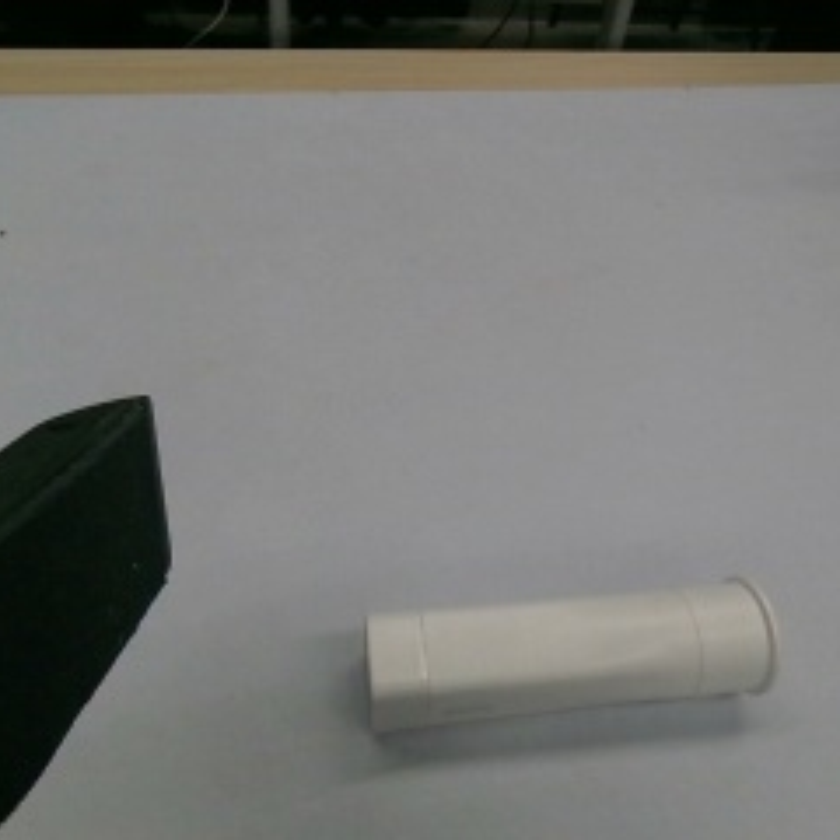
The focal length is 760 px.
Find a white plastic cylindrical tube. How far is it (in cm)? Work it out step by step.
Position in the image: (481, 663)
Opposite edges: (370, 673), (774, 633)
Size in pixels = √((774 − 370)² + (673 − 633)²) = 406 px
Physical size ≈ 8.9 cm
Distance from the camera = focal length × physical size ÷ size in pixels = 760 × 8.9 ÷ 406 = 16.7 cm
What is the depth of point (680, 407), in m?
0.25
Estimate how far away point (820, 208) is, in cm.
35.4
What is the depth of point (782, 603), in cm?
20.3
